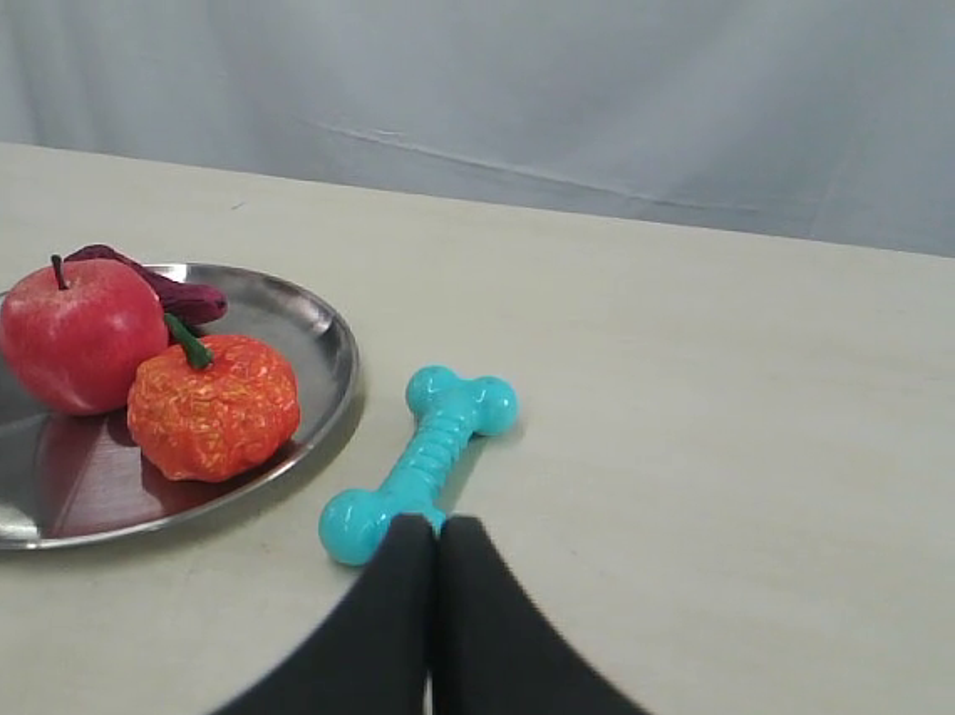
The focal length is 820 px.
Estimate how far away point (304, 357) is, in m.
0.467
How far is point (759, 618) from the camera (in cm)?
32.2
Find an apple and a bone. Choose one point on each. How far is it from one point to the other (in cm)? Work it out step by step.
Apple: pixel (81, 325), depth ~ 38.8 cm
Bone: pixel (454, 409), depth ~ 39.6 cm
Gap in the image plane ~ 17.9 cm
Depth gap = 39.6 - 38.8 = 0.8 cm
Total distance = sqrt(gap in the image plane**2 + depth gap**2) = sqrt(17.9**2 + 0.8**2) = 17.9 cm
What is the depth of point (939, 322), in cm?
51.3
